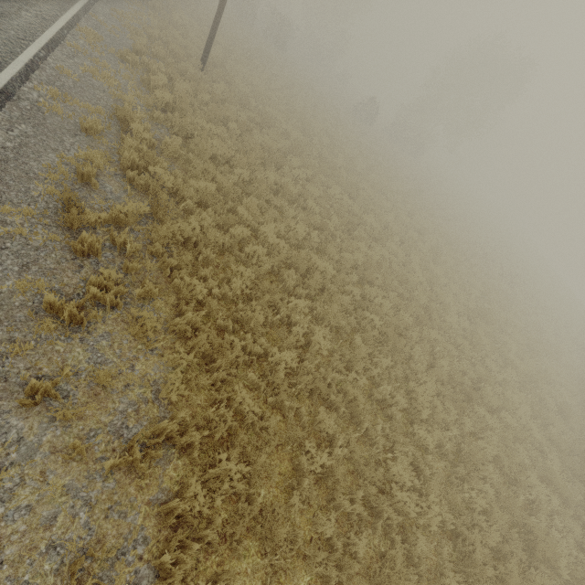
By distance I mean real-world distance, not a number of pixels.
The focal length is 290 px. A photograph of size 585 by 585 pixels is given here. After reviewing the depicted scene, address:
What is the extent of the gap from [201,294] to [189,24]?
2197cm

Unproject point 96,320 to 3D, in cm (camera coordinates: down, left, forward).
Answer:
(43, 304, 453)

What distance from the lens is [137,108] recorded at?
917 cm

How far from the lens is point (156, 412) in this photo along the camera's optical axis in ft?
13.9

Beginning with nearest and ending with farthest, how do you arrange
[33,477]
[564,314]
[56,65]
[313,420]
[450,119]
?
1. [33,477]
2. [313,420]
3. [56,65]
4. [564,314]
5. [450,119]

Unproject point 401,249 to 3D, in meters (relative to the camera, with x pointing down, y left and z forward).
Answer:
(-2.06, -5.19, 13.90)

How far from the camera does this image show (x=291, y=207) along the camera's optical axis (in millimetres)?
10680

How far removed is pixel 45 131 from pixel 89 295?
4638mm

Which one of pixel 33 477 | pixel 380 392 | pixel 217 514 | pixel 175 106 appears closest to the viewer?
pixel 33 477

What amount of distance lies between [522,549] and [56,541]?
8.88 metres

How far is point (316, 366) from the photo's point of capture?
263 inches

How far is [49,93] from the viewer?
715 centimetres

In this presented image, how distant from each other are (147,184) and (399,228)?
514 inches

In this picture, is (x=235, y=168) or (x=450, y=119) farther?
(x=450, y=119)

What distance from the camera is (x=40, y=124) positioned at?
6488 millimetres

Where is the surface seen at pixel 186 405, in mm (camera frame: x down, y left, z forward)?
(1774, 1674, 4598)

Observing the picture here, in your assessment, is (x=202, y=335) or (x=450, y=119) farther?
(x=450, y=119)

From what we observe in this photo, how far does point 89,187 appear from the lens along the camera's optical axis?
6.11 metres

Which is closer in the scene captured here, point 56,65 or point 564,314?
point 56,65

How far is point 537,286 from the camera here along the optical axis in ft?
89.6

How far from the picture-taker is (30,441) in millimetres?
3322
